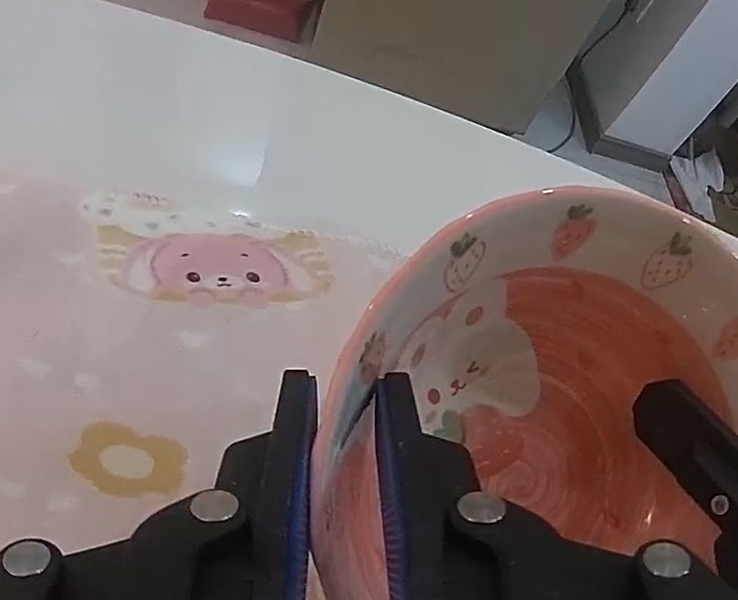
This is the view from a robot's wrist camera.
the depth at pixel (412, 41)?
A: 0.254 m
B: 0.529 m
C: 1.100 m
D: 0.122 m
C
the depth at pixel (647, 320)?
A: 0.059 m
B: 0.091 m
C: 0.141 m
C
the depth at pixel (81, 21)?
A: 2.225 m
B: 0.247 m
C: 0.514 m
D: 1.069 m
B
the depth at pixel (615, 117)?
A: 0.709 m
B: 1.354 m
B
the depth at pixel (374, 169)?
A: 0.257 m
B: 0.120 m
C: 0.176 m
A
the depth at pixel (251, 595)?
A: 0.045 m
B: 0.069 m
C: 0.159 m
D: 0.104 m
B
